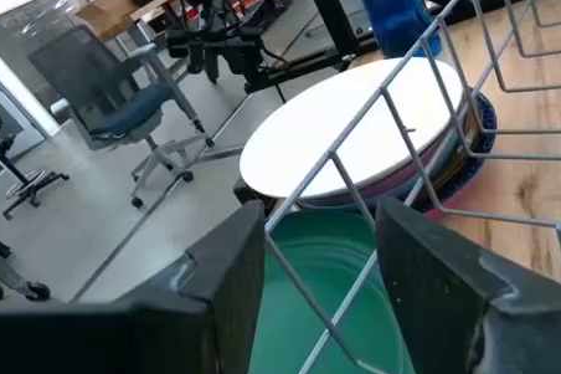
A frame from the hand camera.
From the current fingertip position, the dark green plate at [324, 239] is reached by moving 0.026 m right, 0.131 m down and 0.197 m forward.
